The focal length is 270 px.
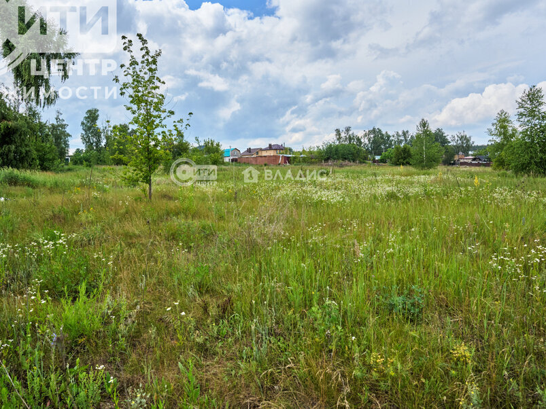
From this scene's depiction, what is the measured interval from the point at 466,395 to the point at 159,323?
7.48 feet

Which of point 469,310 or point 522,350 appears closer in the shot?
point 522,350

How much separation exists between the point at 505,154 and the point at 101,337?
3581 cm

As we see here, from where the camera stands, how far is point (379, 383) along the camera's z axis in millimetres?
1792

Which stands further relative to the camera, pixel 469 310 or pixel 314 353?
pixel 469 310

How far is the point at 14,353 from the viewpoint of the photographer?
190cm

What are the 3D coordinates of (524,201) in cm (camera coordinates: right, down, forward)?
(539, -7, 646)

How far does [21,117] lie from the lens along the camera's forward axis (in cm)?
1968

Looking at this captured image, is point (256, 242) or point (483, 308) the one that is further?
point (256, 242)

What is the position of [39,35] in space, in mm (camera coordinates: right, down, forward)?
(-20140, -14566, 20812)

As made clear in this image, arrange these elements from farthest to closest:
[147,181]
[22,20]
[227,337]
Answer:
1. [22,20]
2. [147,181]
3. [227,337]

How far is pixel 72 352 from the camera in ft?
6.59

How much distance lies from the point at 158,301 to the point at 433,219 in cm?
485

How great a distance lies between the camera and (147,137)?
7472mm

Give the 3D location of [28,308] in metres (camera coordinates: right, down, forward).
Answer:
(-2.36, 1.00, 2.32)

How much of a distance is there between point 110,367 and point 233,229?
3149mm

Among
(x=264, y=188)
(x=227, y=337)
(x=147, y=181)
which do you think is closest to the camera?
(x=227, y=337)

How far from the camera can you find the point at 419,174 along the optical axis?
21.1 metres

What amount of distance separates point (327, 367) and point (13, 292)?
3.53 m

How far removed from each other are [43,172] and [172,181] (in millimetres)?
13007

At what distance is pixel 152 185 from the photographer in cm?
1273

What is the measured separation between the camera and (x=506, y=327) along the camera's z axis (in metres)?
2.33

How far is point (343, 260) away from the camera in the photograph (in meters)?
3.45
